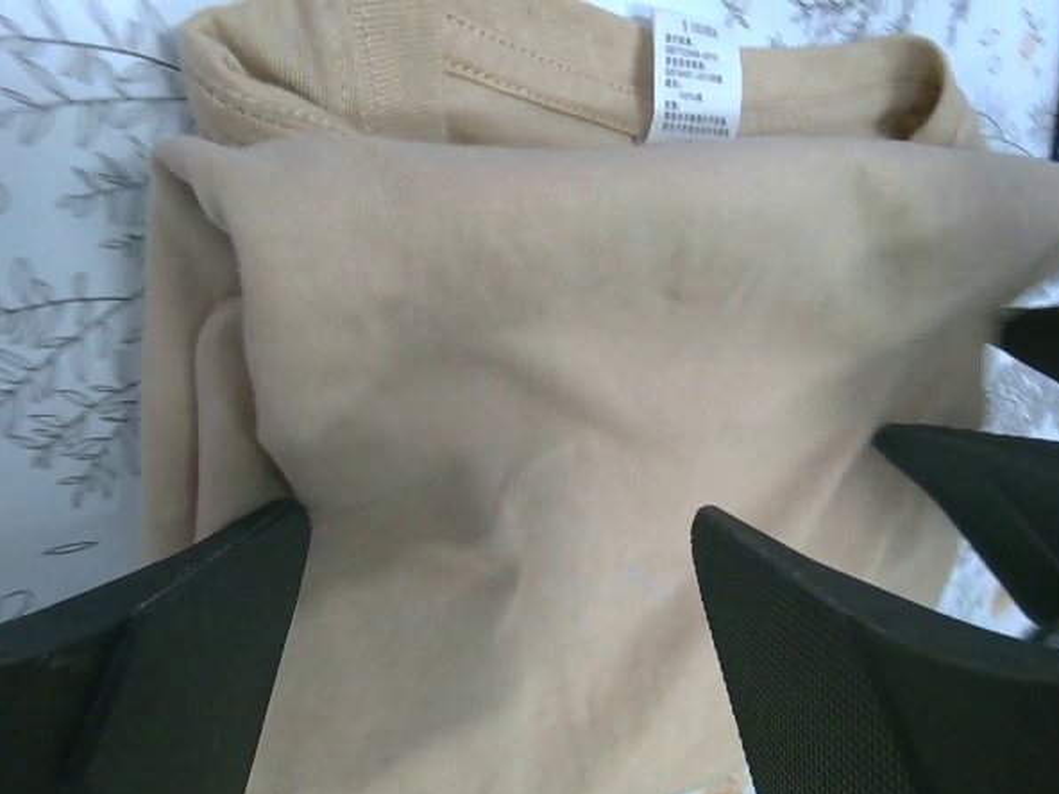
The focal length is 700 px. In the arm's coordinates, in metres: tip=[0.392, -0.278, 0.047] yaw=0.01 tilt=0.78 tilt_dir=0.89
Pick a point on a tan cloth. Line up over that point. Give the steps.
Tan cloth: pixel (532, 344)
Spot straight below the gripper: (457, 496)
Gap right in the picture ≈ 0.017 m
Gap up in the picture ≈ 0.035 m
Picture right, in the arm's axes = (cos(yaw), sin(yaw)) = (cos(0.01), sin(0.01)) = (1.000, 0.010)
Picture up, in the arm's axes = (-sin(yaw), cos(yaw)) = (-0.010, 1.000)
Move = gap right · picture right + gap up · picture up = 0.017 · (1.000, 0.010) + 0.035 · (-0.010, 1.000) = (0.017, 0.035) m
New position = tip + move = (0.392, -0.278) + (0.017, 0.035) = (0.409, -0.243) m
Distance to move = √(0.017² + 0.035²) = 0.039 m
Lined up before moving (within 0.02 m)? 0.039 ≥ 0.02, so no
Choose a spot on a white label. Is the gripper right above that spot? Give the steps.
White label: pixel (698, 72)
Spot straight below the gripper: (457, 496)
Gap right in the picture ≈ 0.074 m
Gap up in the picture ≈ 0.097 m
Picture right, in the arm's axes = (cos(yaw), sin(yaw)) = (cos(0.01), sin(0.01)) = (1.000, 0.010)
Picture up, in the arm's axes = (-sin(yaw), cos(yaw)) = (-0.010, 1.000)
Move = gap right · picture right + gap up · picture up = 0.074 · (1.000, 0.010) + 0.097 · (-0.010, 1.000) = (0.073, 0.098) m
New position = tip + move = (0.392, -0.278) + (0.073, 0.098) = (0.465, -0.180) m
Distance to move = √(0.073² + 0.098²) = 0.122 m
Lined up (within 0.02 m)? 0.122 ≥ 0.02, so no
